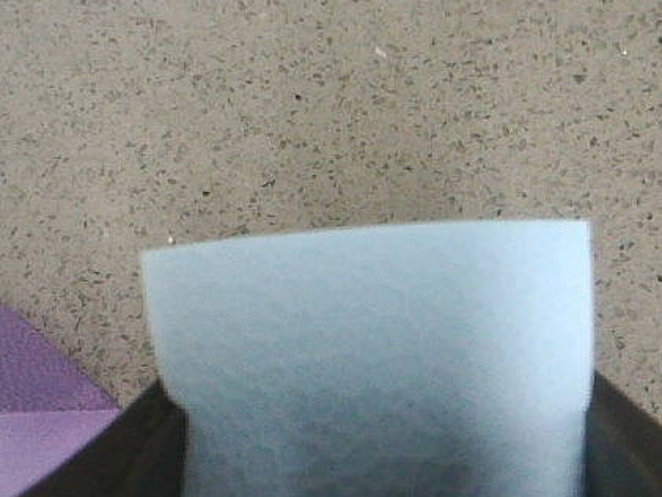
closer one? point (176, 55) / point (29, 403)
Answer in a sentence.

When point (176, 55) and point (29, 403) are compared by distance to the camera, the closer is point (29, 403).

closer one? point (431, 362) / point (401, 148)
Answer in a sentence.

When point (431, 362) and point (401, 148) are compared by distance to the camera, the closer is point (431, 362).

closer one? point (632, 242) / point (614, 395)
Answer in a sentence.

When point (632, 242) and point (614, 395) are compared by distance to the camera, the closer is point (614, 395).

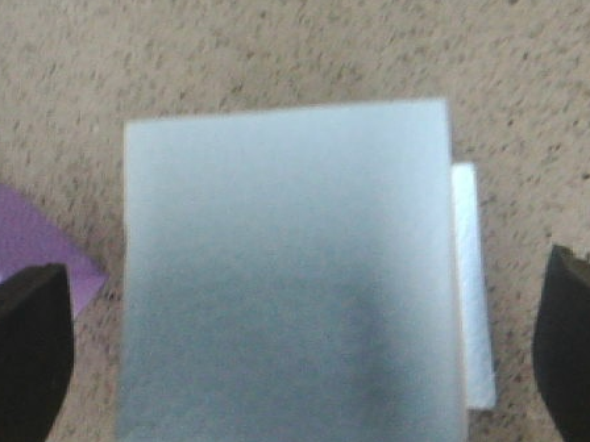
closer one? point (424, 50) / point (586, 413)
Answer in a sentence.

When point (424, 50) and point (586, 413) are compared by distance to the camera, the closer is point (586, 413).

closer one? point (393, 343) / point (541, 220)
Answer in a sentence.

When point (393, 343) and point (541, 220) are compared by distance to the camera, the closer is point (393, 343).

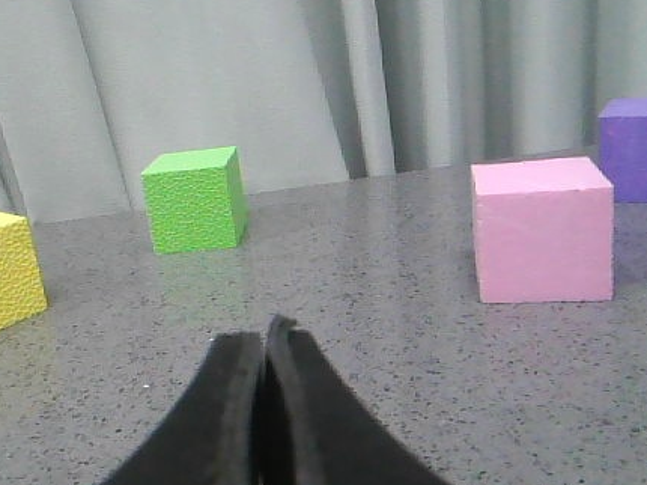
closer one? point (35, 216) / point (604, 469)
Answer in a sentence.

When point (35, 216) and point (604, 469) are compared by distance to the camera, the closer is point (604, 469).

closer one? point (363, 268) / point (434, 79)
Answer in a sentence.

When point (363, 268) and point (434, 79) are compared by distance to the camera, the closer is point (363, 268).

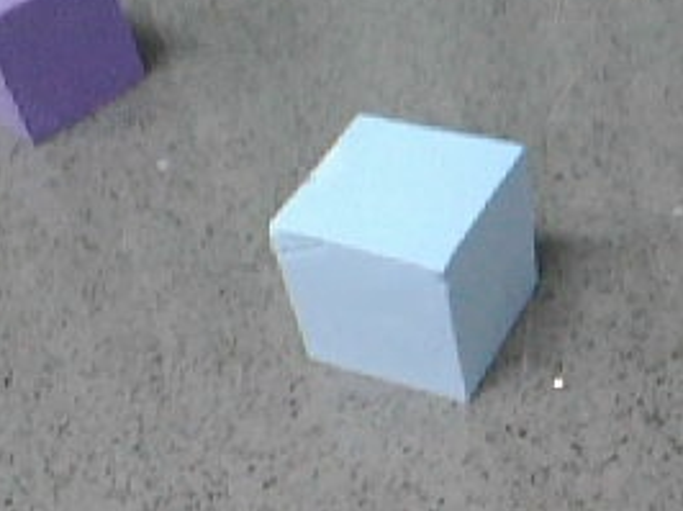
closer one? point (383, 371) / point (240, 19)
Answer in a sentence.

When point (383, 371) and point (240, 19) are compared by distance to the camera, the closer is point (383, 371).

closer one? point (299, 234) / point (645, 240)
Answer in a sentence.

When point (299, 234) and point (645, 240) are compared by distance to the camera, the closer is point (299, 234).

